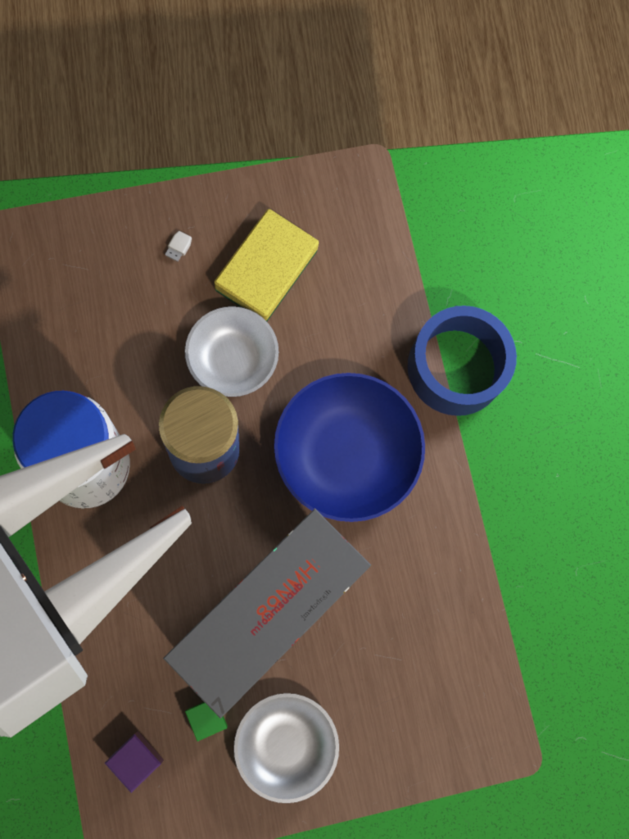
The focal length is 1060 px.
**I'd like to know the width of the bowl @ <286, 748>. Give it in meters. Reply in plain English.**
The real-world width of the bowl @ <286, 748> is close to 0.091 m.

**How far would I have to move to get from the bowl @ <286, 748> to the cube @ <205, 721> in a straight line? Give it in meters. Reply in plain English.**
The vector from the bowl @ <286, 748> to the cube @ <205, 721> has a length of 0.080 m.

**Camera distance of the cube @ <205, 721>? Give it in meters. Reply in plain English.**
The camera depth at the cube @ <205, 721> is 0.921 m.

